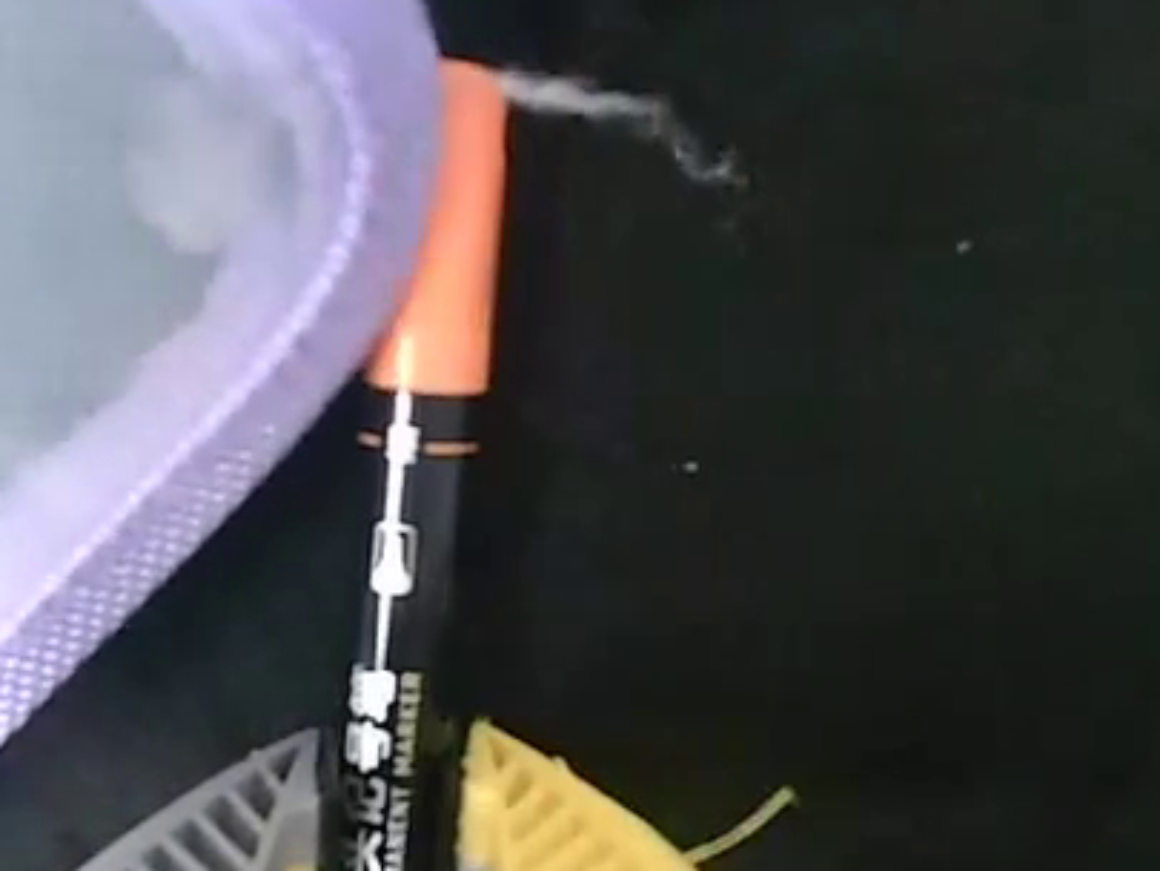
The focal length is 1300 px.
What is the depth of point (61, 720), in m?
0.177
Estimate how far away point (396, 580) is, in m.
0.131
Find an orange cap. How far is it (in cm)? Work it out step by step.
Position in the image: (436, 345)
Edge pixels: (423, 393), (498, 87)
Span in the image = sqrt((498 - 423)^2 + (393 - 87)^2) = 315 px
True span: about 3.3 cm
Depth = focal length * true span / span in the image = 1300 * 3.3 / 315 = 13.6 cm
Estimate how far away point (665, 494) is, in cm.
14.9
